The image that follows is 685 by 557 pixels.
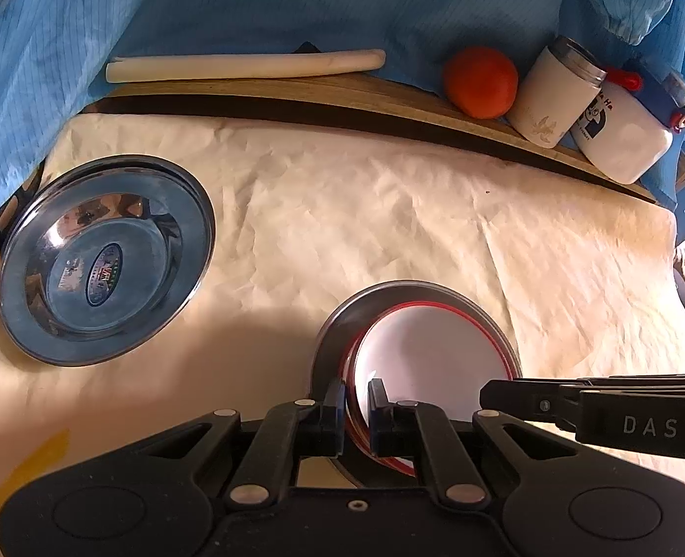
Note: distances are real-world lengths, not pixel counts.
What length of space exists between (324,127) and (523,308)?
0.242 m

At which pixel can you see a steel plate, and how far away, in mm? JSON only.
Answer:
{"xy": [339, 335], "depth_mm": 175}

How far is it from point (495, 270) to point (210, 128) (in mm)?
281

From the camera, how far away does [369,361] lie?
16.0 cm

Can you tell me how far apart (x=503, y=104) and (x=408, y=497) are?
0.328 meters

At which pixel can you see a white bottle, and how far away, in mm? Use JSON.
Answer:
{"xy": [626, 127], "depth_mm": 276}

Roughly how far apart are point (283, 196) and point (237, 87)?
10.1cm

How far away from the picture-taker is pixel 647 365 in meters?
0.286

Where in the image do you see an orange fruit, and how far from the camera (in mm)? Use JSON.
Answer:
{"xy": [480, 83], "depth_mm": 273}

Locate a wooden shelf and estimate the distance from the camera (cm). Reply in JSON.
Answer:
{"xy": [354, 90], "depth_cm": 28.5}

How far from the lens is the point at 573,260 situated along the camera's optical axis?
33.6 cm

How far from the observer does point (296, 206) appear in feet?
0.937

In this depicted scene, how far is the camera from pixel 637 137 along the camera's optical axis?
27.3 cm

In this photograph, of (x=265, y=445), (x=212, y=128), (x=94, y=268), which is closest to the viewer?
(x=265, y=445)

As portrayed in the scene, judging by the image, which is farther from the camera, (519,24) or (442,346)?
(519,24)

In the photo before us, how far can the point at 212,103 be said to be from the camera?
0.959 ft

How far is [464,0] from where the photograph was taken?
0.243m

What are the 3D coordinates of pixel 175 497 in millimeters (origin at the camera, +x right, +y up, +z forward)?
(-30, -38, 52)

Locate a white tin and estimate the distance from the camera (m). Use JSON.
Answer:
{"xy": [556, 93], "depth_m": 0.265}

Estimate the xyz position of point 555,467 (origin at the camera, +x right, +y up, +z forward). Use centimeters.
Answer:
(4.3, -3.8, 5.9)

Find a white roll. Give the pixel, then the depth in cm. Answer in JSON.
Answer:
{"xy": [246, 65], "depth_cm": 25.0}

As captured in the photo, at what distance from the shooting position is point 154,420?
0.179 m

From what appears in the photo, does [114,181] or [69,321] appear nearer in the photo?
[69,321]
